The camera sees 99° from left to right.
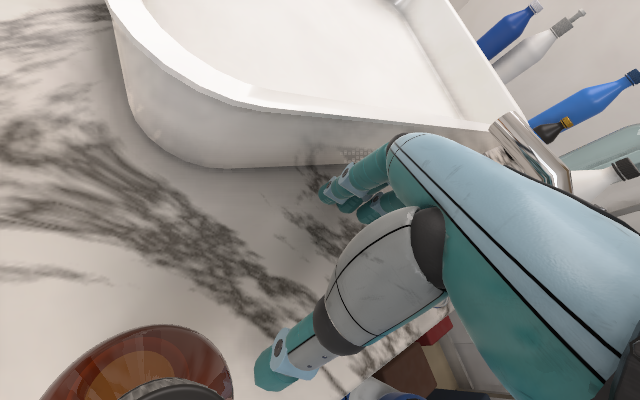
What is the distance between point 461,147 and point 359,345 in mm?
85

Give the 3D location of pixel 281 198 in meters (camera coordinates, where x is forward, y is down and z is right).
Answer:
(0.251, -0.001, -0.035)

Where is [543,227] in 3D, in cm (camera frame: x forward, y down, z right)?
(6.0, 0.6, 4.9)

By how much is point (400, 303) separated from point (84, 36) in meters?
0.293

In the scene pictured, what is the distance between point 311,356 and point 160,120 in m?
0.167

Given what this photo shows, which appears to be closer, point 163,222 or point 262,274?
point 163,222

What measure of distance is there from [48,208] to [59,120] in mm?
63

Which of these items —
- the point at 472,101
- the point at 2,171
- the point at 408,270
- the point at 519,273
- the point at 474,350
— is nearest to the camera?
the point at 519,273

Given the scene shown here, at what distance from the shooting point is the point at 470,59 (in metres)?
0.563

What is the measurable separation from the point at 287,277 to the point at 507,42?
86.3 cm

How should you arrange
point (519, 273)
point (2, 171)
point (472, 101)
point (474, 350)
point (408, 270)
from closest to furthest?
point (519, 273)
point (408, 270)
point (2, 171)
point (472, 101)
point (474, 350)

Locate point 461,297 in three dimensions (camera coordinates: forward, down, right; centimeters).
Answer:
(6.9, 2.4, 3.5)

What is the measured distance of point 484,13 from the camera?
1219 mm

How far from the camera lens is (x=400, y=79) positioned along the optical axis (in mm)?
496

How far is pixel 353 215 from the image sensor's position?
293 mm

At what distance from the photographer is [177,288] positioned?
0.176 metres

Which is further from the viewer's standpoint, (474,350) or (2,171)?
(474,350)

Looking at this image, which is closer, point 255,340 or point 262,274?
point 255,340

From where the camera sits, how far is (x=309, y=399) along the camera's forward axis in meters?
0.191

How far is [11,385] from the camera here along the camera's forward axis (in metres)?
0.125

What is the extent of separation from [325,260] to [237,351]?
0.101 metres

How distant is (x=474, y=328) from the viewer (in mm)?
65

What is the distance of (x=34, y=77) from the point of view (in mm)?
183
